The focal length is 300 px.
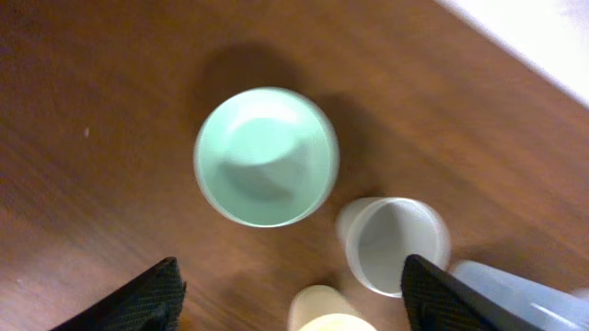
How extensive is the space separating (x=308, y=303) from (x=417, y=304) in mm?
203

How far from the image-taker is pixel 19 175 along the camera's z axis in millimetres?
281

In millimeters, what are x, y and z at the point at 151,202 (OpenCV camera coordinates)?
(-142, 36, 293)

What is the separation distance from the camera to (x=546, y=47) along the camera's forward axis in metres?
0.30

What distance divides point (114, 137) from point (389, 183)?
0.28 meters

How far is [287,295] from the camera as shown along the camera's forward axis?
0.31m

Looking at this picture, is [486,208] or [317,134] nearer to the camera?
[317,134]

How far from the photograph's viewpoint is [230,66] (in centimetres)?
29.8

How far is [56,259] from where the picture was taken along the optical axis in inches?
11.26

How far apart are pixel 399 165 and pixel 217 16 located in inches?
9.50

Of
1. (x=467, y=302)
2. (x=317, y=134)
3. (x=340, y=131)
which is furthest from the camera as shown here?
(x=340, y=131)

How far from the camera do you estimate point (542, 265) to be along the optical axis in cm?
33.3

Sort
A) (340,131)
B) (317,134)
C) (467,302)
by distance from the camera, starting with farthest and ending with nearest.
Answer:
(340,131)
(317,134)
(467,302)

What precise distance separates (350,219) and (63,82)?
0.30 m

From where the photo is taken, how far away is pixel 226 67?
29.7 centimetres

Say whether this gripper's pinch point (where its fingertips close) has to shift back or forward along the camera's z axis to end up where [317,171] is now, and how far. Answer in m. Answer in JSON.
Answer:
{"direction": "forward", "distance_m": 0.186}

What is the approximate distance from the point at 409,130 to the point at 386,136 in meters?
0.03

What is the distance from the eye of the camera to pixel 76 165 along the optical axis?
0.29 metres

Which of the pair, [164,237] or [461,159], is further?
[461,159]

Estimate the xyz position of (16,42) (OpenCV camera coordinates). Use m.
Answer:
(-0.263, -0.116, 0.279)

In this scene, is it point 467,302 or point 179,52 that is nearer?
point 467,302

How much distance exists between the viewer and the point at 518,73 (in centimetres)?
33.0

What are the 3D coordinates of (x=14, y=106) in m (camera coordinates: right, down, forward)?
(-0.266, -0.057, 0.280)

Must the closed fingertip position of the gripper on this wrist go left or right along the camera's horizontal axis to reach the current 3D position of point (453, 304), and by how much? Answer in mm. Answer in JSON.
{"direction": "right", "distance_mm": 37}

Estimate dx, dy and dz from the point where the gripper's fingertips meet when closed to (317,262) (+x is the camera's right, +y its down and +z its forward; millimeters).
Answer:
(23, 66, 214)

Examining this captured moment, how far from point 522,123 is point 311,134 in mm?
243

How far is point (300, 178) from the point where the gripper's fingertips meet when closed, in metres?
0.20
